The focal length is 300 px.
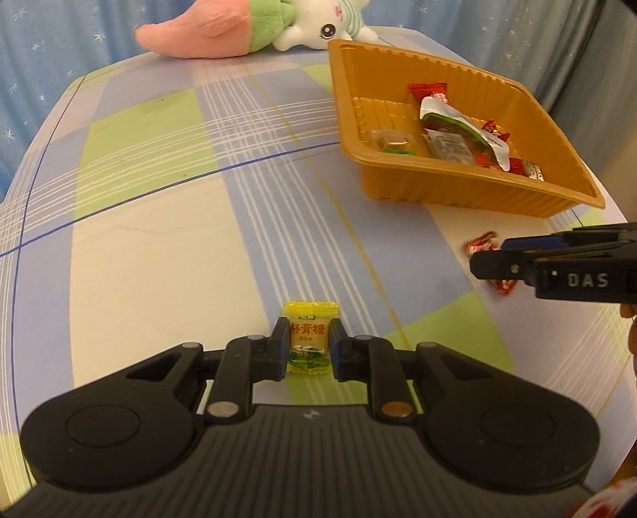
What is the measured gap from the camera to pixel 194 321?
17.4 centimetres

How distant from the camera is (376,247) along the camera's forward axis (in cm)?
21.1

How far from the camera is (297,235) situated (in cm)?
21.2

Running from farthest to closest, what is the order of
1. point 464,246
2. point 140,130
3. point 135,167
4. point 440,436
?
point 140,130, point 135,167, point 464,246, point 440,436

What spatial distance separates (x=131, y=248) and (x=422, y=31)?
3.118ft

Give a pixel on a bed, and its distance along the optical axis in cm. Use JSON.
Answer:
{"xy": [159, 238], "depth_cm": 20.3}

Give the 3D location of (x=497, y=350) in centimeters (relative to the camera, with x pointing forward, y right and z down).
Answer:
(17.2, 13.2, 6.9)

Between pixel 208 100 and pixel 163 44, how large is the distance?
18.3cm

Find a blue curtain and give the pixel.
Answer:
[59, 51]

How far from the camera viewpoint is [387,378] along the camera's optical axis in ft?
0.242

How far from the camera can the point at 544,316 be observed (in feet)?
0.610

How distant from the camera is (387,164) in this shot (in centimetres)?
16.3

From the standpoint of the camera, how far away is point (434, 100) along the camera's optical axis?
0.273m

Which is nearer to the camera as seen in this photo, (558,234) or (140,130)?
(558,234)

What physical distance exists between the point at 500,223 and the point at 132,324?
30.9 cm

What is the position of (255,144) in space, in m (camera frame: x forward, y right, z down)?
(0.262, -0.052, -0.102)

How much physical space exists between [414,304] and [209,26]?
15.59 inches

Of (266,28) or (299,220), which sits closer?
(299,220)

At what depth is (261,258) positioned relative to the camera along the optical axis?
20.1cm
